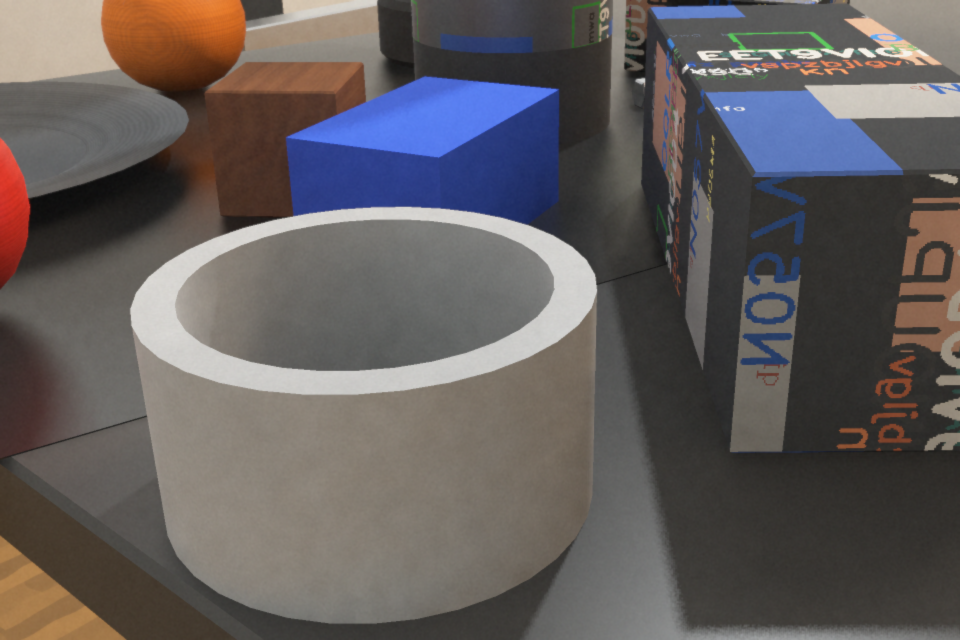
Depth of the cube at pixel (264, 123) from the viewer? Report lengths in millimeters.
~392 mm
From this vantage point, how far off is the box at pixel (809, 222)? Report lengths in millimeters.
~233 mm
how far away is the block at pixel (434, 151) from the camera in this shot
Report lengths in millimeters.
~334 mm
